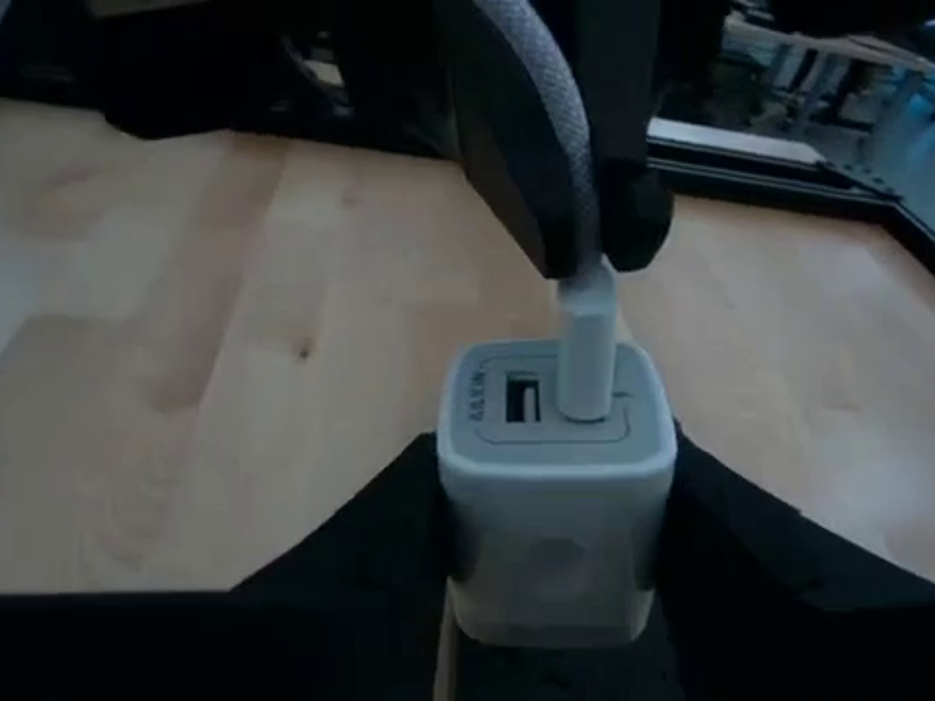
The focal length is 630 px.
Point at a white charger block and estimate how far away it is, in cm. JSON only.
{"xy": [554, 479], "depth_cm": 8.2}
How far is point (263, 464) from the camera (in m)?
0.252
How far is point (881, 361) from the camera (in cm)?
39.6
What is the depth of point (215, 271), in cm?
33.8
